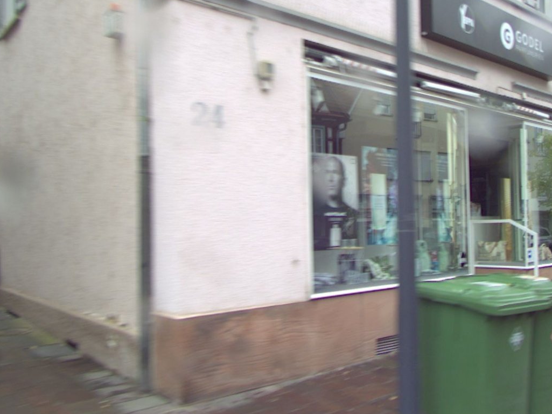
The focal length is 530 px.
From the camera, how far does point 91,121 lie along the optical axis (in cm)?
586

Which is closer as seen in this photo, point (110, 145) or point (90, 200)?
point (110, 145)

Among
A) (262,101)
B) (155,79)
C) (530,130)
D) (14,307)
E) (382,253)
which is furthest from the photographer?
(530,130)

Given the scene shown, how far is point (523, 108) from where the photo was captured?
27.1ft

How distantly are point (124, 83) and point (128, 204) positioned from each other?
1.14 metres

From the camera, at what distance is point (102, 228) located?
18.6 feet

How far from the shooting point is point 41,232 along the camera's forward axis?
7358 millimetres

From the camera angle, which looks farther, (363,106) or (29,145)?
(29,145)

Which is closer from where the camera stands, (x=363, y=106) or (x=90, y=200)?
(x=90, y=200)

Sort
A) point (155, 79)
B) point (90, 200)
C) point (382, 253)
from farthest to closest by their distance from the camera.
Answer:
1. point (382, 253)
2. point (90, 200)
3. point (155, 79)

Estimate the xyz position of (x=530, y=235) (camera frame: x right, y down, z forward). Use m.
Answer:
(3.81, 0.42, 8.06)

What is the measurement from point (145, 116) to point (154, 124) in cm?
10

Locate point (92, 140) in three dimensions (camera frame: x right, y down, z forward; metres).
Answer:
(-2.02, -0.70, 5.86)

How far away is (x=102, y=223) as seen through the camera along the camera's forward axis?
5681 mm

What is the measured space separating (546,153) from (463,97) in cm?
384

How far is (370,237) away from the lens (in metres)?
6.73

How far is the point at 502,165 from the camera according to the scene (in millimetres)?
13954

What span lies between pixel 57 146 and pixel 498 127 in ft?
22.5

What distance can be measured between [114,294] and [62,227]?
1.76 metres

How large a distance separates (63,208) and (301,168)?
3.24 metres

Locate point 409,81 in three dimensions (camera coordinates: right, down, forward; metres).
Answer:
(0.77, -0.70, 3.12)

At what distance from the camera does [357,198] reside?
6.60m

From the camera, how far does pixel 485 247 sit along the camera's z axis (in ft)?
28.4
